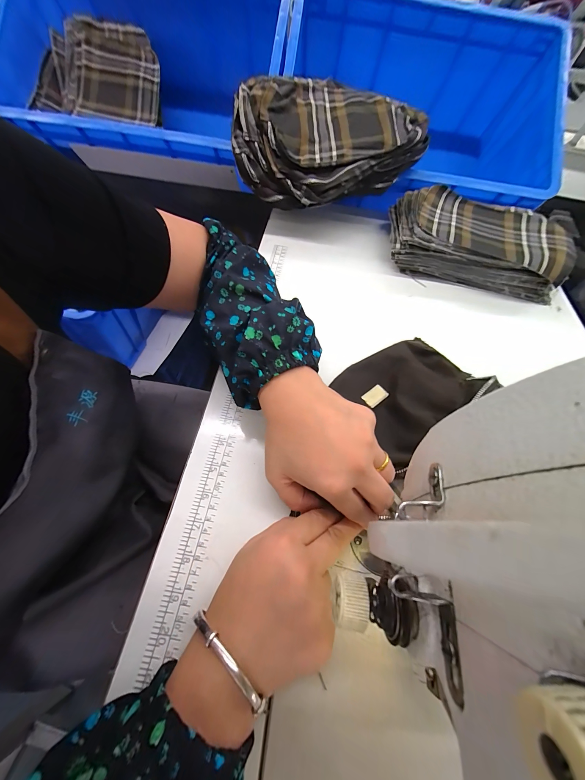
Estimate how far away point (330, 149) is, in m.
0.374
